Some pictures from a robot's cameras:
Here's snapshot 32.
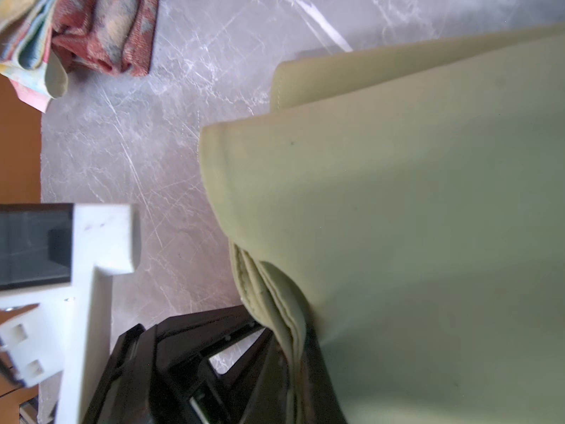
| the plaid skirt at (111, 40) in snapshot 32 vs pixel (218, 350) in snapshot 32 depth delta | 85 mm |
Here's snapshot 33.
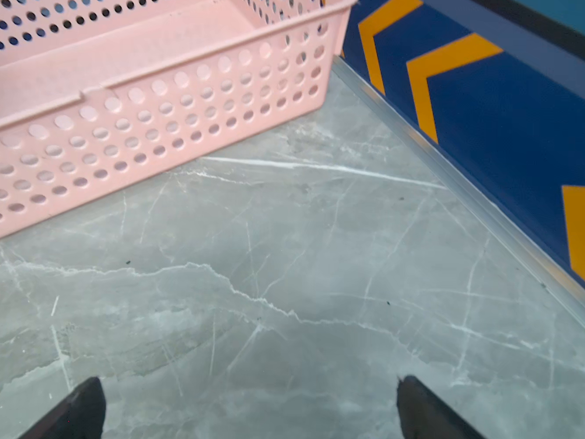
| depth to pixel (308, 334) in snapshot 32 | 88 mm |
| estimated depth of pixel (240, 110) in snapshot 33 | 221 mm |
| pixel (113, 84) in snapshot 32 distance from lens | 266 mm |
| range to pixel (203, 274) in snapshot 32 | 209 mm |
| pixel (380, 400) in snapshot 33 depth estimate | 158 mm |
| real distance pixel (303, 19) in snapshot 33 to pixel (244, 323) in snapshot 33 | 181 mm |
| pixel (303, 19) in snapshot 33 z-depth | 192 mm |
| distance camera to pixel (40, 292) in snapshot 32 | 97 mm |
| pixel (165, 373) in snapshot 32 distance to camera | 109 mm |
